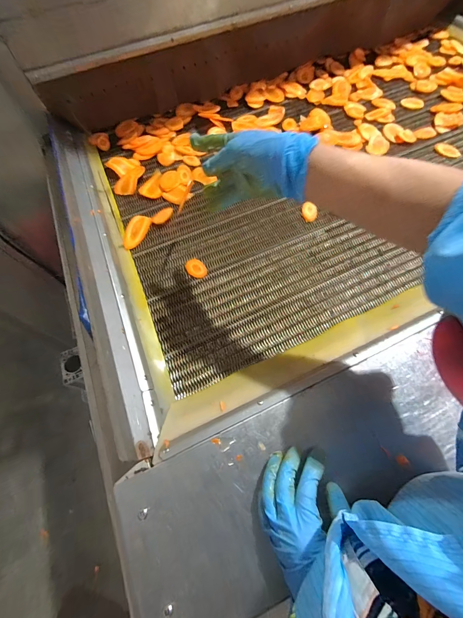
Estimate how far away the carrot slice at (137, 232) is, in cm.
57.4
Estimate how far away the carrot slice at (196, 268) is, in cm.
53.3
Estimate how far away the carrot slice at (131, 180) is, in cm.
63.6
